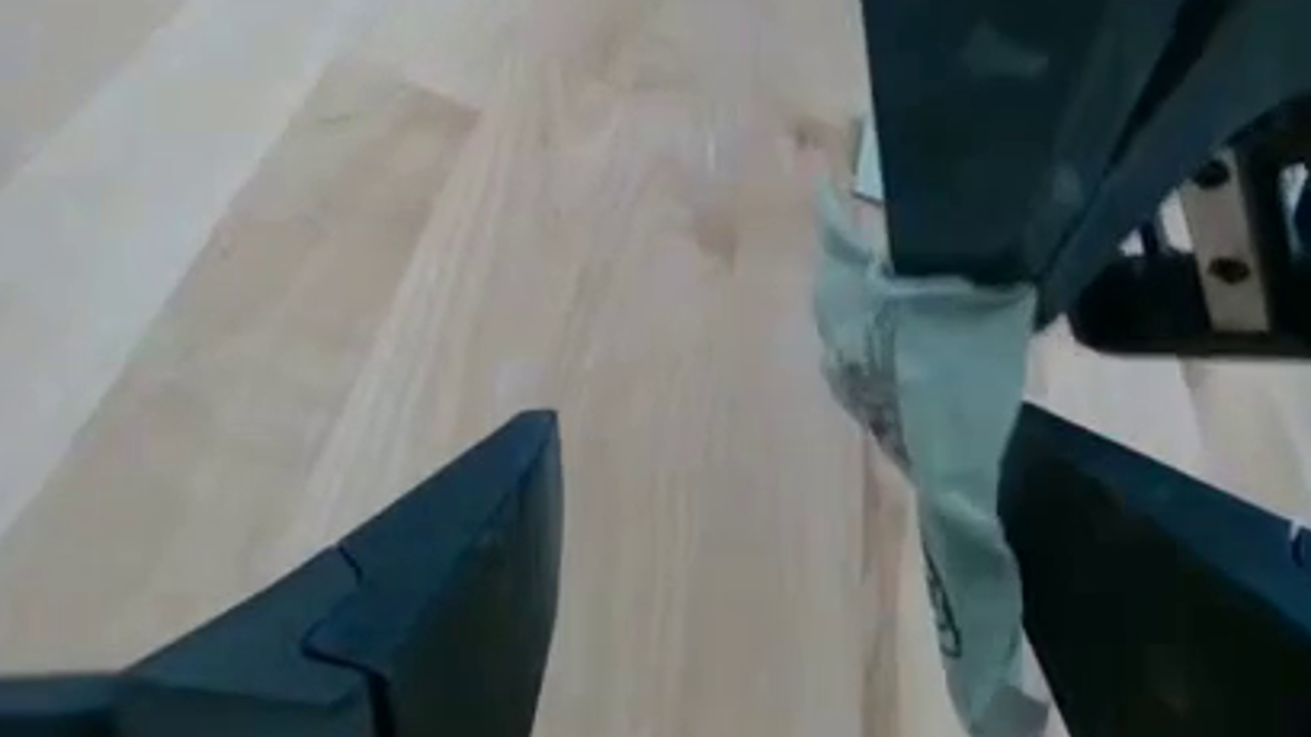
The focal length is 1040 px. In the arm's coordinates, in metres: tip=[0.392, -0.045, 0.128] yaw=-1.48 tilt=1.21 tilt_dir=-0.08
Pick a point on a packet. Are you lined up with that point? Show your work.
Packet: pixel (924, 424)
Spot straight below the gripper: (767, 440)
Error right in the picture ≈ 0.004 m
Error up in the picture ≈ -0.010 m
Picture right, in the arm's axes = (cos(yaw), sin(yaw)) = (cos(-1.48), sin(-1.48)) = (0.091, -0.996)
Picture up, in the arm's axes = (-sin(yaw), cos(yaw)) = (0.996, 0.091)
Move = error right × picture right + error up × picture up = 0.004 × (0.091, -0.996) + (-0.010) × (0.996, 0.091) = (-0.010, -0.005) m
Goal = tip + move = (0.392, -0.045) + (-0.010, -0.005) = (0.382, -0.050) m
Distance to move = √((-0.010)² + (-0.005)²) = 0.011 m
Lined up (within 0.02 m)? 0.011 < 0.02, so yes
